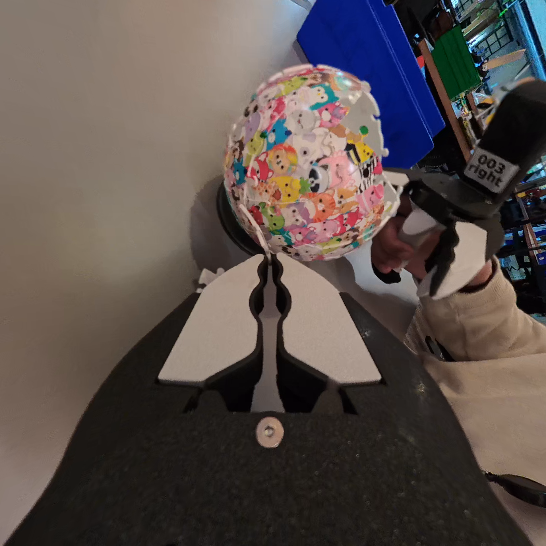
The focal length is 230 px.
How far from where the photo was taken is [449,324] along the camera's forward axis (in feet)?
1.137

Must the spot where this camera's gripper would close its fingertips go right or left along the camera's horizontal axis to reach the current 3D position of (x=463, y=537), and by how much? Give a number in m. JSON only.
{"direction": "right", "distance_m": 0.032}

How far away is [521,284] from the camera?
2408 millimetres

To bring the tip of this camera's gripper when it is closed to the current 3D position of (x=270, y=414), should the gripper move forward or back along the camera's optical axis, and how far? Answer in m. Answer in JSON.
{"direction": "back", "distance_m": 0.091}

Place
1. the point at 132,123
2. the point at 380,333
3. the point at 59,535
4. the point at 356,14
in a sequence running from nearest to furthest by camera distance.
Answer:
the point at 59,535 < the point at 380,333 < the point at 132,123 < the point at 356,14

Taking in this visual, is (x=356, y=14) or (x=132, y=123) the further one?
(x=356, y=14)

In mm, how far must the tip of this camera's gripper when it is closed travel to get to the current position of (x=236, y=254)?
66

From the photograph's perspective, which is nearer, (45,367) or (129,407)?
(129,407)

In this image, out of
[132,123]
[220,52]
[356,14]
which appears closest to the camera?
[132,123]

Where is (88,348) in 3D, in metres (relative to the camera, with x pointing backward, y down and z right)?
(-0.125, 0.041, -0.101)

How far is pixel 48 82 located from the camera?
0.145 m

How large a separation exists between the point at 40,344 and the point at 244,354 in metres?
0.117

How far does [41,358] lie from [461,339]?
0.472 meters

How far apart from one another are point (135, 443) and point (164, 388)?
1.5 cm

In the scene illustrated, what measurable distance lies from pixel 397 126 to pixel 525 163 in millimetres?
220

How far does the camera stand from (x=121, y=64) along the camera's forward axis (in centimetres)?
17.8

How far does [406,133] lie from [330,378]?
42.8 cm

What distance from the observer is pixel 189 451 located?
0.046 metres

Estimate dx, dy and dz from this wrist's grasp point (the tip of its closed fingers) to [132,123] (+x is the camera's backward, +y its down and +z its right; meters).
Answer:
(-0.028, -0.102, -0.104)

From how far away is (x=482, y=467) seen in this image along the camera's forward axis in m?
0.252

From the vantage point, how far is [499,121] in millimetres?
187

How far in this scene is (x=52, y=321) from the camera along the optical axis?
0.392 ft

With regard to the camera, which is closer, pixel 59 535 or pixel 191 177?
pixel 59 535

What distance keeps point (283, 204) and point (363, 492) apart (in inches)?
4.61

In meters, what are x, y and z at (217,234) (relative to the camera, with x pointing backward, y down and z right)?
(-0.194, -0.032, -0.047)

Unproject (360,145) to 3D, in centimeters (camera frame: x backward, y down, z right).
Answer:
(-11.9, -6.7, 4.6)

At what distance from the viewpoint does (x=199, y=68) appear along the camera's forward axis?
0.745ft
